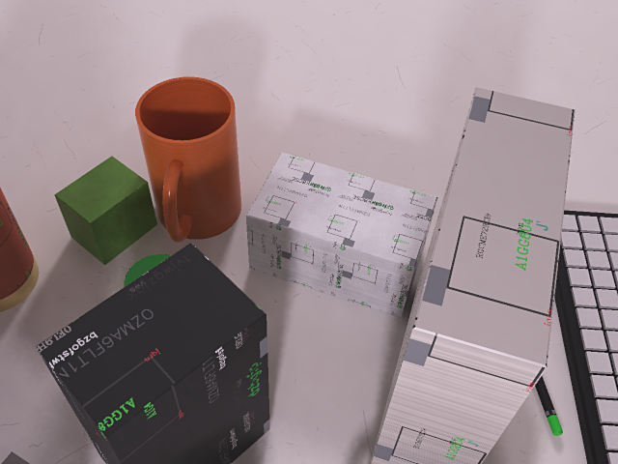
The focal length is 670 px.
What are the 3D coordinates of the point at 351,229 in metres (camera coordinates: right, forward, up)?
(0.032, 0.492, 0.002)

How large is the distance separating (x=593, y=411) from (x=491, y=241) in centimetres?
22.9

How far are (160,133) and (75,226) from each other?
4.00 inches

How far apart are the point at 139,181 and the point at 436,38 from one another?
401 millimetres

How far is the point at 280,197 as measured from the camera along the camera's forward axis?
0.509 metres

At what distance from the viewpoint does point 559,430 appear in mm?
468

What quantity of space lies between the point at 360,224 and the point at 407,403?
0.600ft

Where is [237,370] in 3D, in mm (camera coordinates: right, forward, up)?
(-39, 364, -75)

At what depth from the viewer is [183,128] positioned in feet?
1.847

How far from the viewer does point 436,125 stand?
0.668 m

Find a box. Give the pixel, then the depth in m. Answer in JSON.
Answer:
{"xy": [168, 367], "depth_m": 0.326}

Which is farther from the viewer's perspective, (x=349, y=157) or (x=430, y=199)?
(x=349, y=157)

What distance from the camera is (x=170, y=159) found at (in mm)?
496

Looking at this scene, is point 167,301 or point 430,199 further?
point 430,199

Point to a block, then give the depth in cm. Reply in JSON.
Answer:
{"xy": [107, 209], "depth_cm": 51.6}

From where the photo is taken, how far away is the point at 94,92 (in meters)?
0.682

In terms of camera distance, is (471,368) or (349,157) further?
(349,157)

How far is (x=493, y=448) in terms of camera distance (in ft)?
1.529

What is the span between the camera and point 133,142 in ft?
2.096
